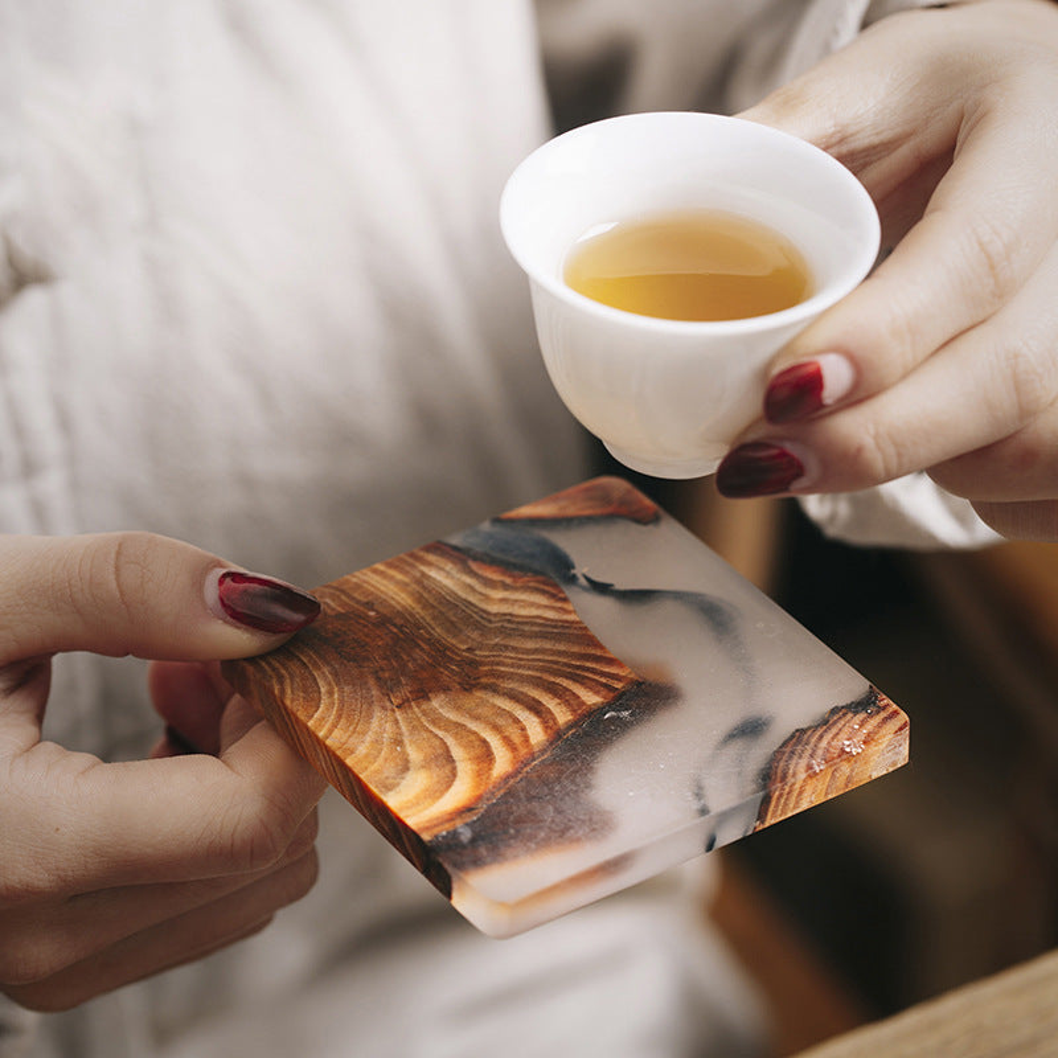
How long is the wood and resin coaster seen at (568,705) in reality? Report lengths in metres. About 0.121m
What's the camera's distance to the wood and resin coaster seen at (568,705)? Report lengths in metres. About 0.298m
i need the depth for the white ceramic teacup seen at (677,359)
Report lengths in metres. About 0.266m
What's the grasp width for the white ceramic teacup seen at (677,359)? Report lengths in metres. About 0.060m
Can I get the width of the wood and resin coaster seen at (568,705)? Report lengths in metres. About 0.075m
